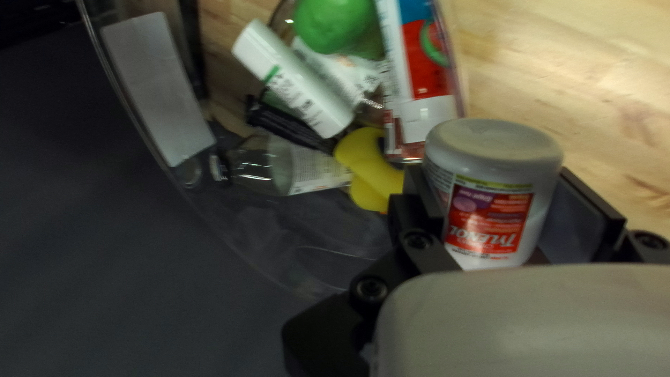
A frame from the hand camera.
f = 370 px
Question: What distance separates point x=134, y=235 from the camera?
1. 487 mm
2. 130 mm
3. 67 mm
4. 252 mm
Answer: 1

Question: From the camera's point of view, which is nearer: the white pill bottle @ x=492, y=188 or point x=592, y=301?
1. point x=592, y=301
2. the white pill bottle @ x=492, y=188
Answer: 1

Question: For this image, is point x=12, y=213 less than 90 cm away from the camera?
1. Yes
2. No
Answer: 1

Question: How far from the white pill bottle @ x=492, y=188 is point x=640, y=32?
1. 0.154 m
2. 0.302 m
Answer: 2

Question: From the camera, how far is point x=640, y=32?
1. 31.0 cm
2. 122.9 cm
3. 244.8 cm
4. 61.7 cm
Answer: 1

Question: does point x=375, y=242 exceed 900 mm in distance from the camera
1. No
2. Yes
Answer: 1

